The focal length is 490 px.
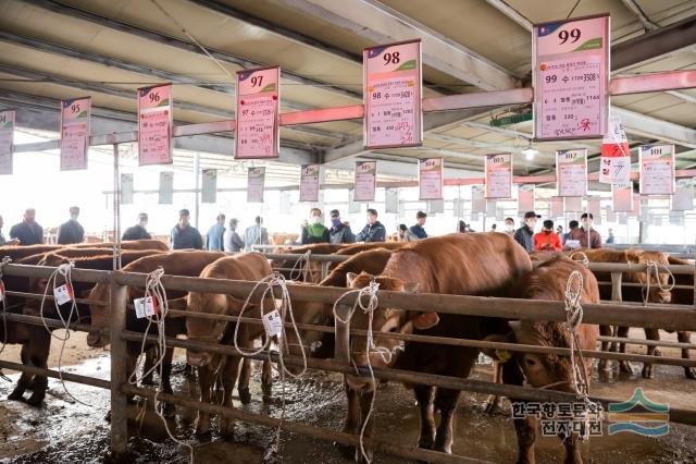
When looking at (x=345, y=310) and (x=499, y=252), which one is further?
(x=499, y=252)

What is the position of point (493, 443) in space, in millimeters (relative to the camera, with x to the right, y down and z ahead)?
(1279, 1863, 4312)

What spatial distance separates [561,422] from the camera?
2.91 m

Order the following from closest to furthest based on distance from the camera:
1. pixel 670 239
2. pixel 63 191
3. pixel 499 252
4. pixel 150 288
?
pixel 150 288 < pixel 499 252 < pixel 63 191 < pixel 670 239

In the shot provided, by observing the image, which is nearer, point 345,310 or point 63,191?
point 345,310

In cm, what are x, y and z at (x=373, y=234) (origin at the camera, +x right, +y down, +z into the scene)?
(59, 6, 1138)

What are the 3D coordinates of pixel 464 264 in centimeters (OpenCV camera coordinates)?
(107, 29, 449)

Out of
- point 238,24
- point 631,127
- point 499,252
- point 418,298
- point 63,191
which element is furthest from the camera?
point 63,191

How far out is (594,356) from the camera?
2.38 m

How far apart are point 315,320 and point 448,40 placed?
5408mm

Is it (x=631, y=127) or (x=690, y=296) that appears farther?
(x=631, y=127)

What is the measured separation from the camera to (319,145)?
48.5 feet

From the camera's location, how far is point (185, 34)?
731 cm

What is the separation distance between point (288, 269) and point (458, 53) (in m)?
4.53

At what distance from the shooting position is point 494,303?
2.45m

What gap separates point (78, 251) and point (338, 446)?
4.56 meters

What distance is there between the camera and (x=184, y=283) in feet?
11.2

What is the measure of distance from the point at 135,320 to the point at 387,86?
4.07 metres

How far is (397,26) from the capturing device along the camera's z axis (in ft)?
22.8

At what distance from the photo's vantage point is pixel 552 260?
4457mm

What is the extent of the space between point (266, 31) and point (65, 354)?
18.9 ft

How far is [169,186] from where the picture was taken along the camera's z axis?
12.1 meters

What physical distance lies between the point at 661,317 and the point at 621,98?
11294 millimetres
